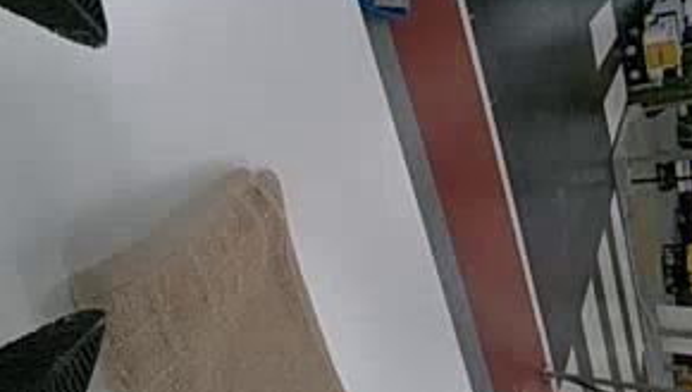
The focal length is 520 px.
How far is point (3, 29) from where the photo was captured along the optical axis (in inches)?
9.51

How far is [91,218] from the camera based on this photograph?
27.2 centimetres

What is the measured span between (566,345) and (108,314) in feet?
14.205

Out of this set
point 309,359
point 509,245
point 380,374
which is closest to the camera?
point 309,359

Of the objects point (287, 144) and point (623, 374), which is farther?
point (623, 374)

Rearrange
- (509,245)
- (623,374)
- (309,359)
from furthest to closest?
(623,374) → (509,245) → (309,359)

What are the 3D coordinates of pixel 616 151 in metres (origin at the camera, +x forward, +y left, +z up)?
(6.440, -3.269, 0.540)

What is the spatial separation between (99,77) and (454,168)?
8.016 feet

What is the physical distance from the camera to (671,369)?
7.810 metres

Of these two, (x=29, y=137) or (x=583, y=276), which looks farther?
(x=583, y=276)

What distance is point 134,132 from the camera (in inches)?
11.70

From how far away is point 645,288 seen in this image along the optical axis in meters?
7.052

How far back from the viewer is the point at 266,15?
0.394 m

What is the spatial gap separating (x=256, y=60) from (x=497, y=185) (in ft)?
9.531

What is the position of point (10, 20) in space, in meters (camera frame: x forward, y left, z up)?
(0.245, 0.169, 0.088)

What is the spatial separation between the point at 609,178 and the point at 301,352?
645.7cm

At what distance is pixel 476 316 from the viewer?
8.844 feet

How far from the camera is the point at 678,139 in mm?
8225

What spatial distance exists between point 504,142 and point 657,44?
18.956ft

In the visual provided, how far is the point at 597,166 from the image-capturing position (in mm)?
5578

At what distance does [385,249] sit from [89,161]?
0.302 metres

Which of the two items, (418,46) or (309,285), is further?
(418,46)

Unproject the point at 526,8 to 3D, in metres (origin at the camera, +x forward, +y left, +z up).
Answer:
(3.965, -1.365, 1.429)
